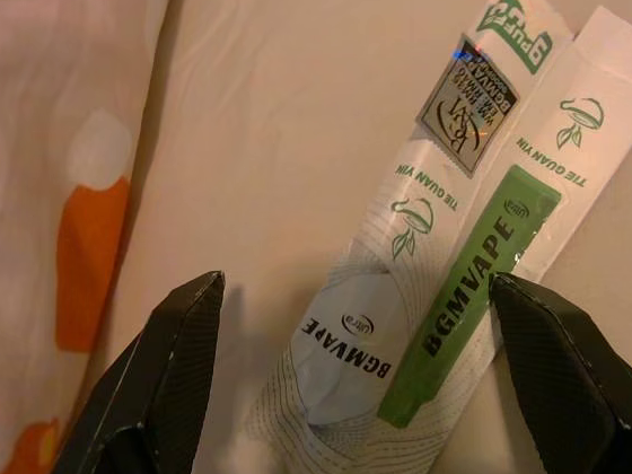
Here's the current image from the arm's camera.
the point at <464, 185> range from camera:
10.8cm.
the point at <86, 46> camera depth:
13.8cm.
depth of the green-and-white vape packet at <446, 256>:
10.6cm.
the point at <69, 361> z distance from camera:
12.8cm.
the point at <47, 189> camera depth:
12.3cm.
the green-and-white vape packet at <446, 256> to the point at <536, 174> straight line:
3.0cm.
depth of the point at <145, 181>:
15.1cm.
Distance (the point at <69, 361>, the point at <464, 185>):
11.9cm.
